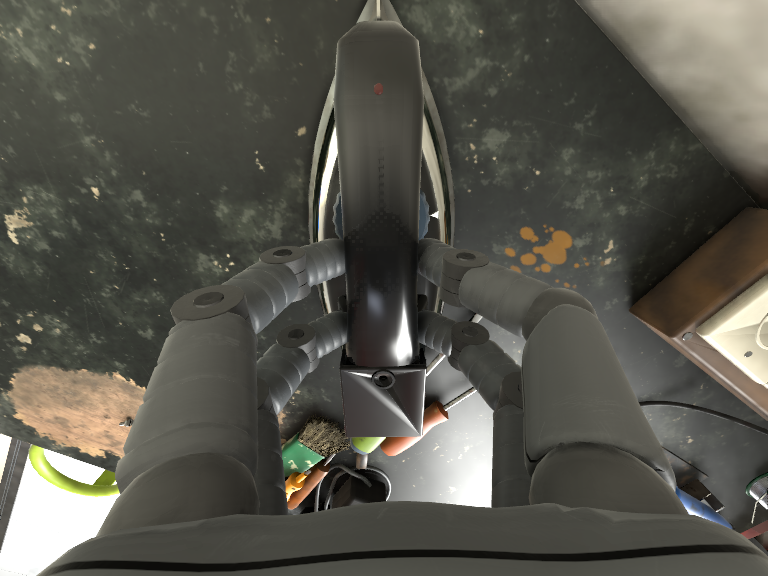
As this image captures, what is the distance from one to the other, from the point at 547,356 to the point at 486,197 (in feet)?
0.61

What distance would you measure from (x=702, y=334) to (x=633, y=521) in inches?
10.69

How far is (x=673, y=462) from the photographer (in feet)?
1.13

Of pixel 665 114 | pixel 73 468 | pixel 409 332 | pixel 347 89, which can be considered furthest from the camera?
pixel 73 468

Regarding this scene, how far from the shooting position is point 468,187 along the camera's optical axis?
0.716 feet

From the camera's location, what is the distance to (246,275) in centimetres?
9.1

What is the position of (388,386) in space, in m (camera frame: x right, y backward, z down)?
(0.002, -0.140, 0.047)

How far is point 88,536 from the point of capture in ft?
3.75

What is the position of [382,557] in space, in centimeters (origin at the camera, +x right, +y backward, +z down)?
(0.0, -2.7, 2.5)

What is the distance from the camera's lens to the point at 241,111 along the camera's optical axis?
19.7 centimetres

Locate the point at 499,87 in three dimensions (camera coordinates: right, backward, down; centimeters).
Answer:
(7.5, -19.3, -13.1)

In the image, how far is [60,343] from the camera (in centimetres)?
27.0

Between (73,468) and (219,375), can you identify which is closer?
(219,375)

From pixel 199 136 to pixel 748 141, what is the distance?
36.0cm

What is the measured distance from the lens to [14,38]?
0.588 ft

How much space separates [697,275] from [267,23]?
13.83 inches

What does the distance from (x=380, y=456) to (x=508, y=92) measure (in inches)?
14.30

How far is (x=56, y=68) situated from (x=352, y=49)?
9.02 inches

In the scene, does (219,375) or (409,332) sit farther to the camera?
(409,332)

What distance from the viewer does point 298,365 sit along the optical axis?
4.51 inches

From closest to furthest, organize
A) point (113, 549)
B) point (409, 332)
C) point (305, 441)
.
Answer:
point (113, 549), point (409, 332), point (305, 441)

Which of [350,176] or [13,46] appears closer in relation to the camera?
[350,176]

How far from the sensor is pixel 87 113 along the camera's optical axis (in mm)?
196
